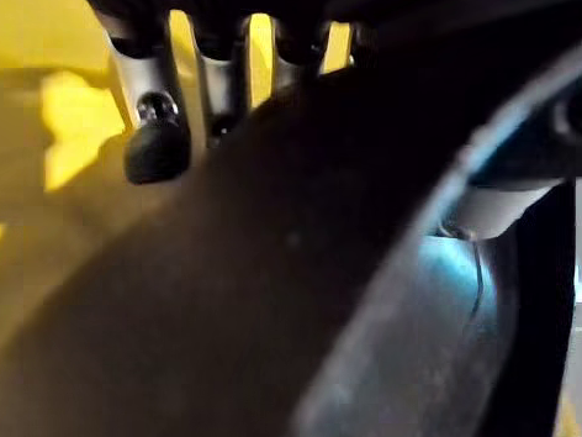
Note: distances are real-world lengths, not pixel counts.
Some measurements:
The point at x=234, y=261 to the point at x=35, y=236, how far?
about 109 mm
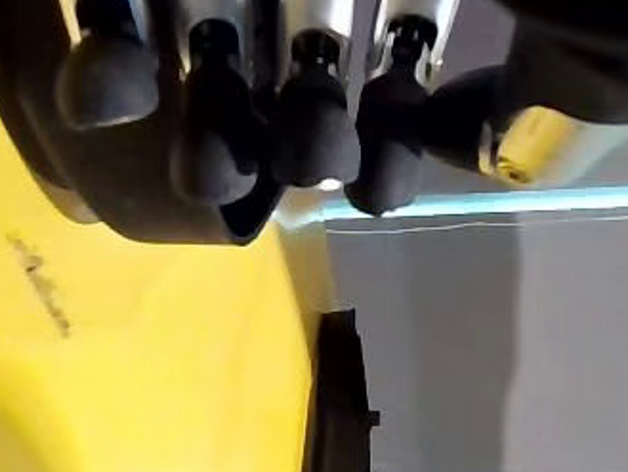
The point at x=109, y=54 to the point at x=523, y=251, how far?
about 972 mm
